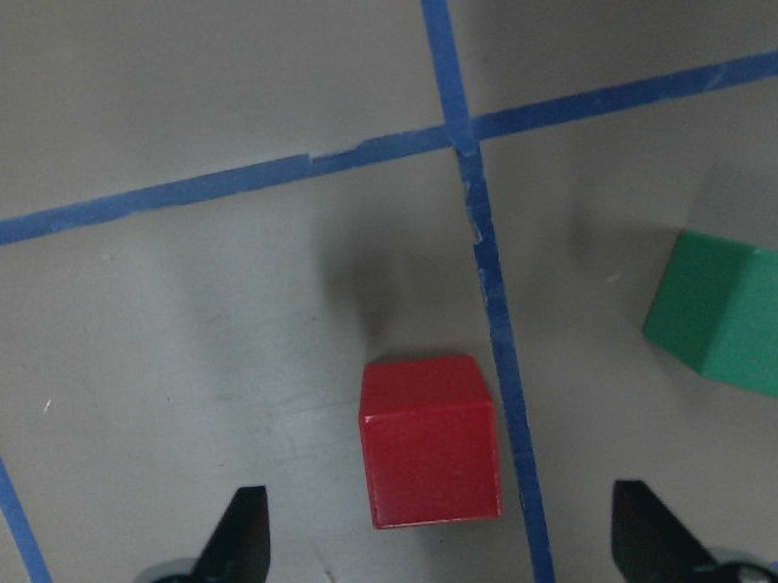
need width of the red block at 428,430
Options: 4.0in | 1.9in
1.9in
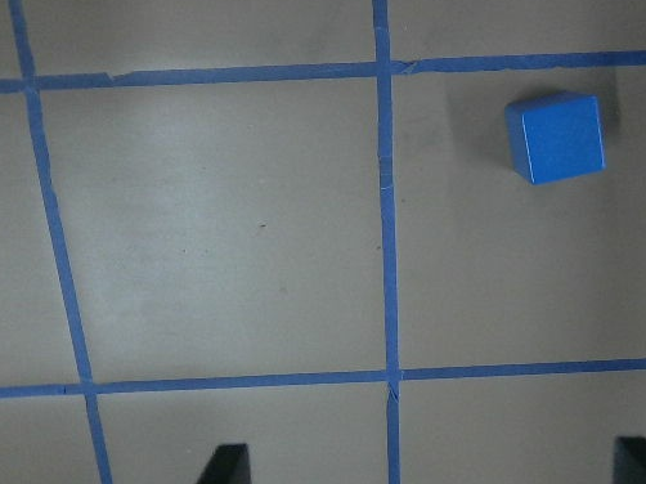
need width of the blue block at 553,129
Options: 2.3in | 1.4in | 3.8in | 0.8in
2.3in
